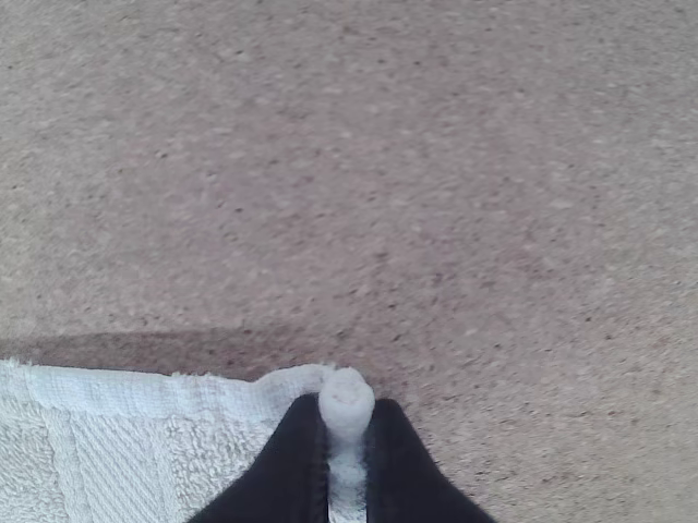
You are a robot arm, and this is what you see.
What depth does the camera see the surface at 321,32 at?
9.6cm
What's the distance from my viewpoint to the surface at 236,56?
9.6cm
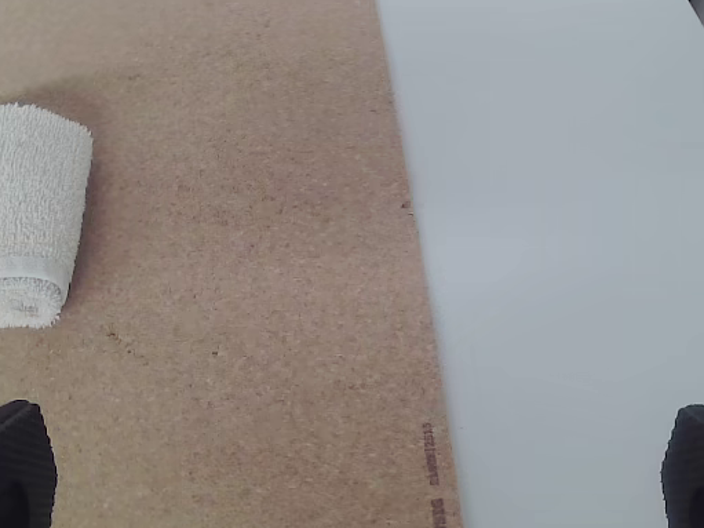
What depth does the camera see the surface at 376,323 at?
29.5cm
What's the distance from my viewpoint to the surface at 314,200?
32.5cm
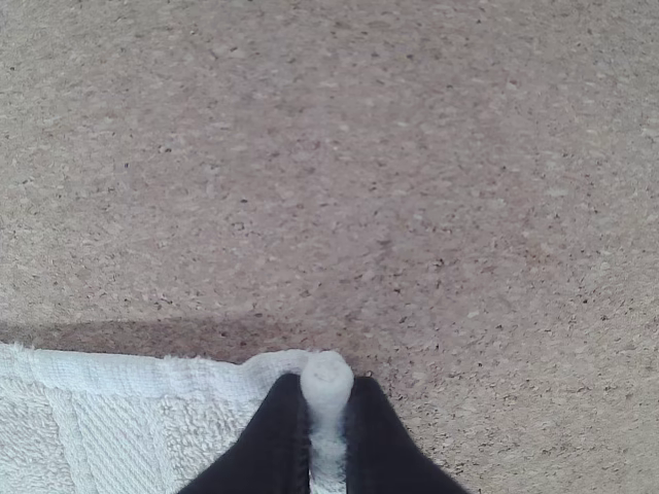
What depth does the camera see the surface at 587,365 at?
10.4cm
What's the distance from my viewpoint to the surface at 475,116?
9.4cm
